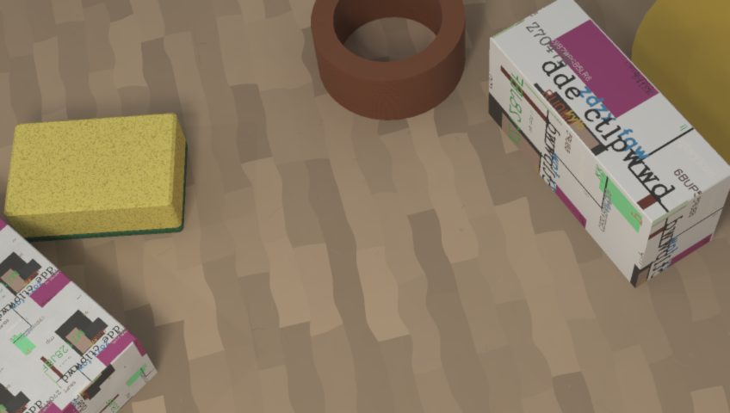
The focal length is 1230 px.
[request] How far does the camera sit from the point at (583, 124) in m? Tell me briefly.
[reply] 0.746 metres, roughly.
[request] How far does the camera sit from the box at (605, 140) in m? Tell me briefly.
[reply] 0.739 metres, roughly.
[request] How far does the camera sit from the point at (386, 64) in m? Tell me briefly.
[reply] 0.828 metres, roughly.
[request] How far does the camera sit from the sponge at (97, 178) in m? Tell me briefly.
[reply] 0.810 metres, roughly.
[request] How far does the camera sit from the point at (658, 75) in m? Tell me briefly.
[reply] 0.849 metres, roughly.
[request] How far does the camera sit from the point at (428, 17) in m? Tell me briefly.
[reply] 0.889 metres, roughly.
